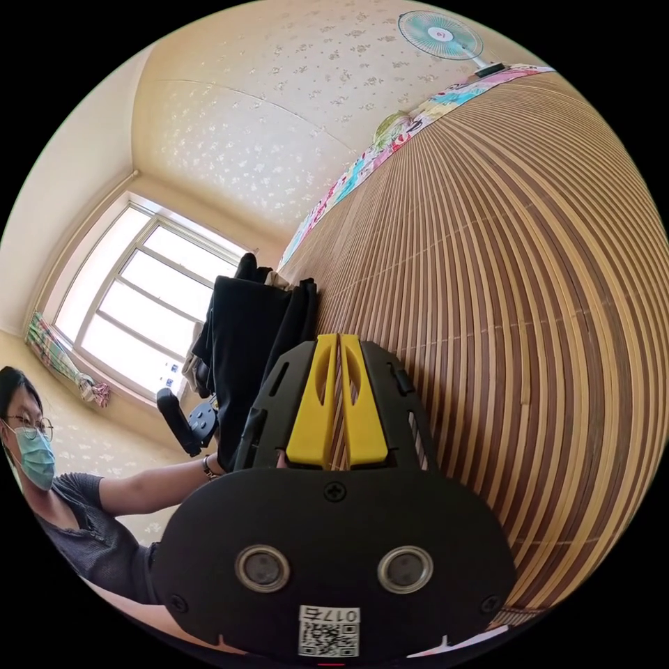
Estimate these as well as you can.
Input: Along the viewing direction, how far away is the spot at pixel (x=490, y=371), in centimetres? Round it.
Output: 10
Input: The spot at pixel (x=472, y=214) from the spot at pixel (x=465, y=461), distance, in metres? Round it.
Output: 0.22
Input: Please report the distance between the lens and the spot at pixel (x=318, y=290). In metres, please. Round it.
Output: 0.47
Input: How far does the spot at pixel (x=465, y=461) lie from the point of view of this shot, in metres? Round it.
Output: 0.09
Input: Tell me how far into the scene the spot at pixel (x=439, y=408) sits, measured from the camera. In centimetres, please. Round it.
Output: 12
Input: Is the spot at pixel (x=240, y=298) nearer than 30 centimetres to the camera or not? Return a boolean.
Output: False
